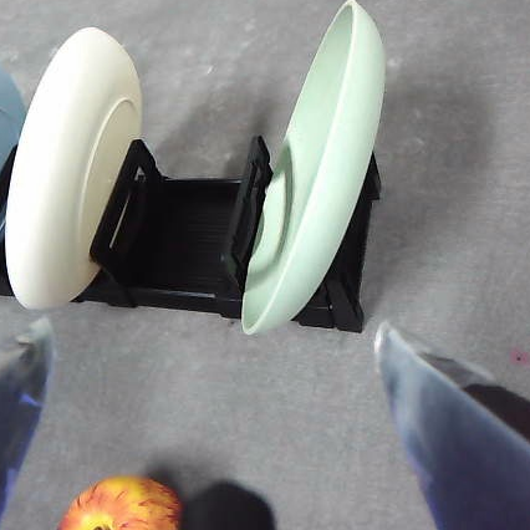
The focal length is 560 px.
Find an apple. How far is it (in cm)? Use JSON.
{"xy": [121, 504], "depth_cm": 30.2}
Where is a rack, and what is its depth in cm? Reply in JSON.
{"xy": [183, 239], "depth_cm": 46.2}
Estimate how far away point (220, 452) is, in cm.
36.3
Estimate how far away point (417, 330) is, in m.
0.359
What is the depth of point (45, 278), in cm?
34.1
